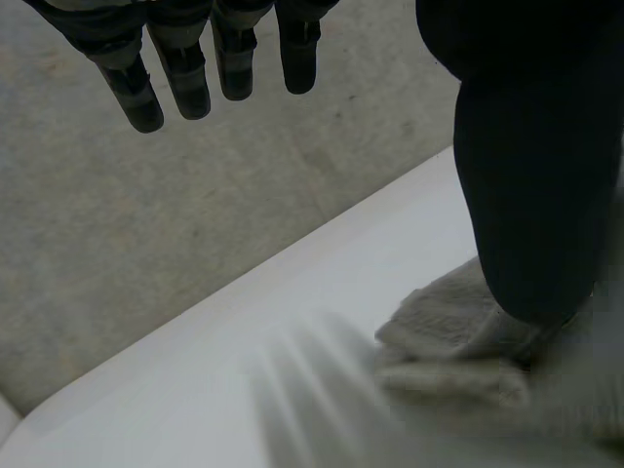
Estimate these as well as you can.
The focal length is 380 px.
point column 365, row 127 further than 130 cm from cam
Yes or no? no
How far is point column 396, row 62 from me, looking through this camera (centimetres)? Estimated at 67.8 cm.
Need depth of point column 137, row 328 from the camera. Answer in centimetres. Roughly 60.4 cm.
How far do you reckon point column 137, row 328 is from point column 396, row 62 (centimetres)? They're about 62.8 cm apart.
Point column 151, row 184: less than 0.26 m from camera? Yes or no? no
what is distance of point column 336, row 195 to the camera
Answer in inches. Close to 26.6 in.
